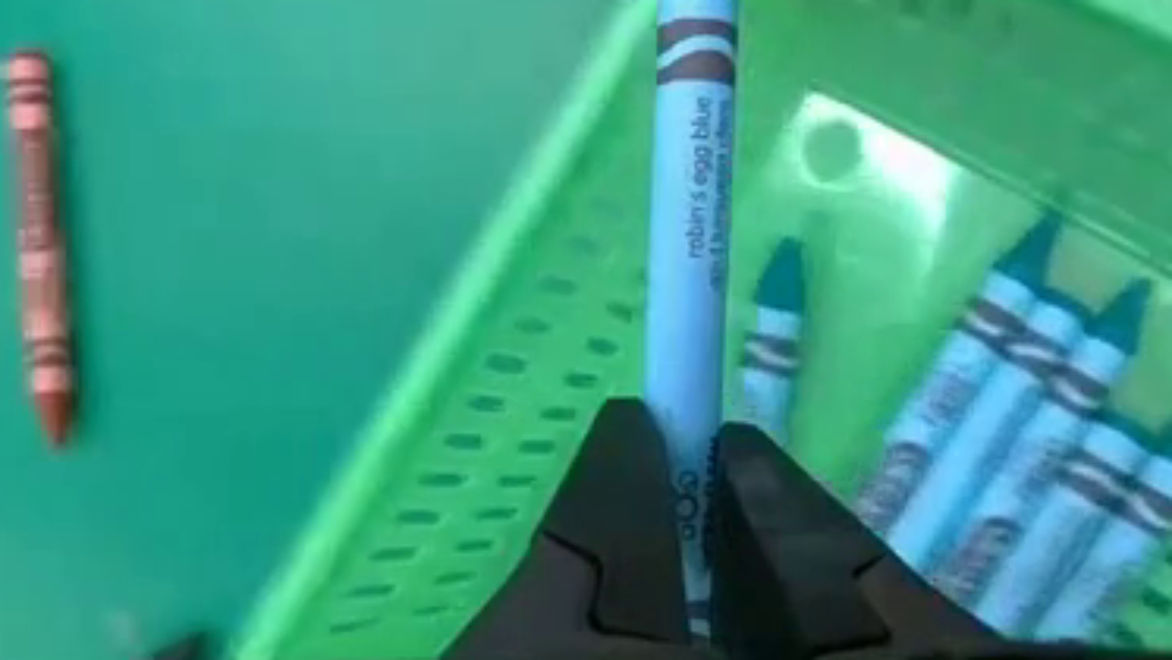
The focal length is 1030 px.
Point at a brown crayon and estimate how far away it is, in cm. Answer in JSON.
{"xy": [26, 70], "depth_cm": 24.3}
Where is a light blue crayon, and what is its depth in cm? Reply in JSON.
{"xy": [1079, 611], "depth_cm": 15.6}
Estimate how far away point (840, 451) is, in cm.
17.8
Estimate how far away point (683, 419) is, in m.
0.10
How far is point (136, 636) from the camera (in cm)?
22.4
